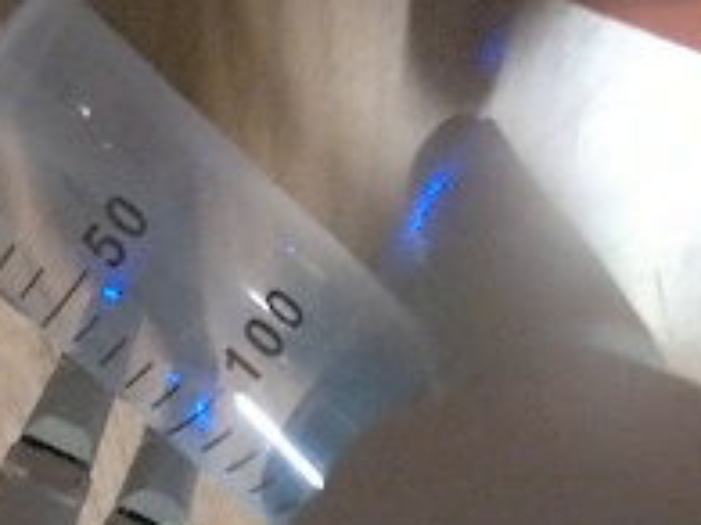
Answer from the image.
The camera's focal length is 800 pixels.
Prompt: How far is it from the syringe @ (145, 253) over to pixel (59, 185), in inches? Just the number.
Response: 0.7

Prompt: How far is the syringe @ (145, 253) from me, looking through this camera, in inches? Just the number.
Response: 4.9

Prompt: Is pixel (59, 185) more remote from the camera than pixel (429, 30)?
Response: no

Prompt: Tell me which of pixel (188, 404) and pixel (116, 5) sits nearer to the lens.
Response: pixel (188, 404)

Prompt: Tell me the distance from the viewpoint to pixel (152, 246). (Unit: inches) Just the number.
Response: 4.9

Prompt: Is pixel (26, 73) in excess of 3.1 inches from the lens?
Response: yes

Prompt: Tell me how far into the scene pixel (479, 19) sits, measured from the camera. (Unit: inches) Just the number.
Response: 5.7

